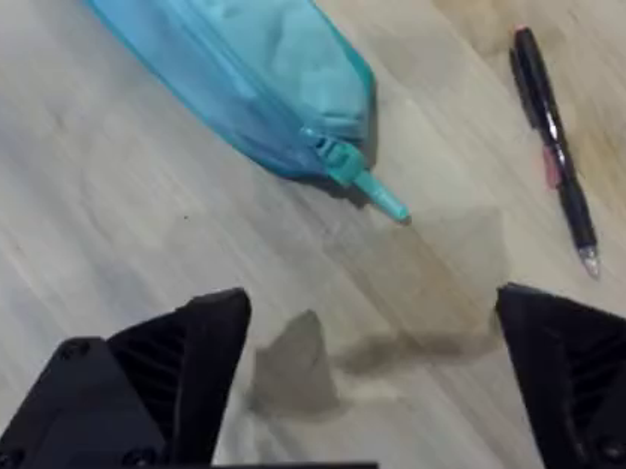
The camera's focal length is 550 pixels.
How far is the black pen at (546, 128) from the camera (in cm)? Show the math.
Real size ~ 14.3 cm
Edges: (517, 31), (591, 276)
Apparent size = sqrt((591 - 517)**2 + (276 - 31)**2) = 256 px
Depth = focal length * real size / apparent size = 550 * 14.3 / 256 = 30.7 cm
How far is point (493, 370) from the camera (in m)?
0.304
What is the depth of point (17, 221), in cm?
31.5
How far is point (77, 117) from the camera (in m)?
0.317
